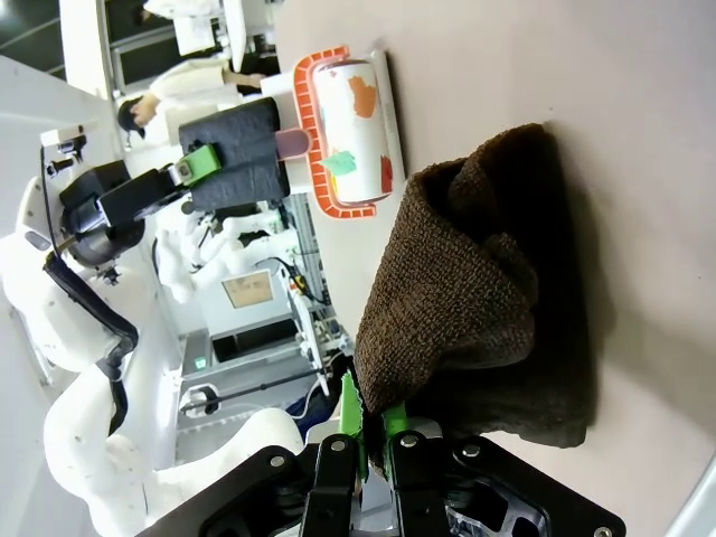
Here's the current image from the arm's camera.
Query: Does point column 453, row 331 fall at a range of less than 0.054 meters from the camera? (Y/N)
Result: N.
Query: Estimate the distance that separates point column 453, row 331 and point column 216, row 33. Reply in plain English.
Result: I get 4.71 meters.
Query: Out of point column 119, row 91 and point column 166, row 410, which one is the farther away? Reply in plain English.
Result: Point column 119, row 91 is deeper.
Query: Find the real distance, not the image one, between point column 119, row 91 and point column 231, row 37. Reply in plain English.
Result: Looks like 4.85 meters.
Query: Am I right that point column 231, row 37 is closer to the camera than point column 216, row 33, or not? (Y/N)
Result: Y.
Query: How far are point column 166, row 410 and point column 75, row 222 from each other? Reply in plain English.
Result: About 4.56 meters apart.
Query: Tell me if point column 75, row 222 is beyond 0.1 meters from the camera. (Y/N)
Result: Y.
